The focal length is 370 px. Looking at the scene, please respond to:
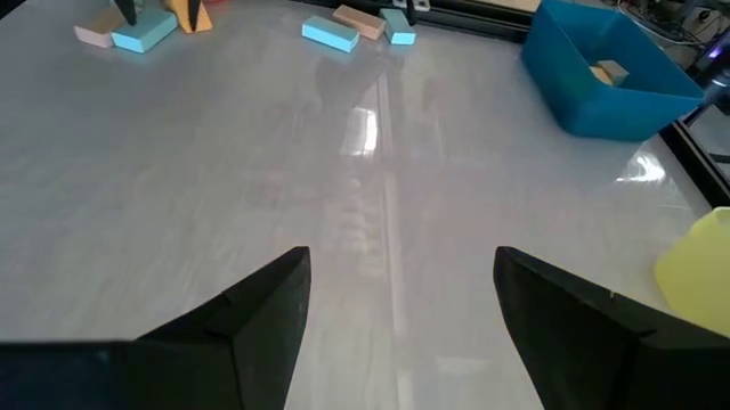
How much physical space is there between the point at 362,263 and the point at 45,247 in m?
0.202

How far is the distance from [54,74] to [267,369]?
38.4 cm

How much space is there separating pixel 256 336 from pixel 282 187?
9.08 inches

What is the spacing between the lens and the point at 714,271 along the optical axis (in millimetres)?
253

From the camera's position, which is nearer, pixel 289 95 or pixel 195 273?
pixel 195 273

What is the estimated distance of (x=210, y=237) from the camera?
25.4 centimetres

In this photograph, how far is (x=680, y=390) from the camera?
1.95 inches

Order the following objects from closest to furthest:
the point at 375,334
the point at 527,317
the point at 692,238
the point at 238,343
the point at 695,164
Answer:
1. the point at 238,343
2. the point at 527,317
3. the point at 375,334
4. the point at 692,238
5. the point at 695,164

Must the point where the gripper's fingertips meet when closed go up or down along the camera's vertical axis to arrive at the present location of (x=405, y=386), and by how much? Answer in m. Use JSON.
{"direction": "down", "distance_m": 0.089}

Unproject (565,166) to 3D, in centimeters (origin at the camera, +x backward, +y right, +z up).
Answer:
(-36.8, 20.3, 3.8)

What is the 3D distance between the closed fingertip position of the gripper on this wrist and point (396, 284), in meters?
0.153

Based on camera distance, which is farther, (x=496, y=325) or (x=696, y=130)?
(x=696, y=130)

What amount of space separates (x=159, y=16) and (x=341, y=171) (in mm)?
267

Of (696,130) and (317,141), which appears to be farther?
(696,130)

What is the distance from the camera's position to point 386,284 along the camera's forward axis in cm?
25.5

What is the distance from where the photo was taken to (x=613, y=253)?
0.309 meters

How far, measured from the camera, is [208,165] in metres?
0.291

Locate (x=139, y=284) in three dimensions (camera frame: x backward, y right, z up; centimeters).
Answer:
(-22.6, -13.7, -4.9)

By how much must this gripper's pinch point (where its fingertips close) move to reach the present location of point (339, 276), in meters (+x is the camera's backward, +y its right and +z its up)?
(-0.144, -0.026, -0.031)

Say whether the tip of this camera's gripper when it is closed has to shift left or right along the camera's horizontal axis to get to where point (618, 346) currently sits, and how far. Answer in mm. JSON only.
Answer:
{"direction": "right", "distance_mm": 31}

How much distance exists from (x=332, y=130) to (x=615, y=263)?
0.875ft

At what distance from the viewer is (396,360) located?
0.225m

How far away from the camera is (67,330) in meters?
0.203

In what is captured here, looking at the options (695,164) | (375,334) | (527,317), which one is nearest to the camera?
(527,317)

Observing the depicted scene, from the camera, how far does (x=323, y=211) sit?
11.17 inches

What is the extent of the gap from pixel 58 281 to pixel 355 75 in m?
0.313

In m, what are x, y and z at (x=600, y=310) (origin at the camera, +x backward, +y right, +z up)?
(-0.066, 0.043, -0.019)
